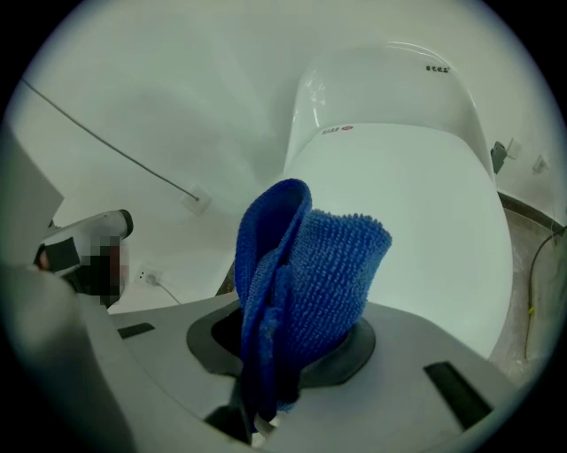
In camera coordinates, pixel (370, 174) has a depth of 0.17 metres.
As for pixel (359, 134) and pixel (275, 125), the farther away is pixel (275, 125).
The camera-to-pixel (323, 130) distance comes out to 0.26 metres.
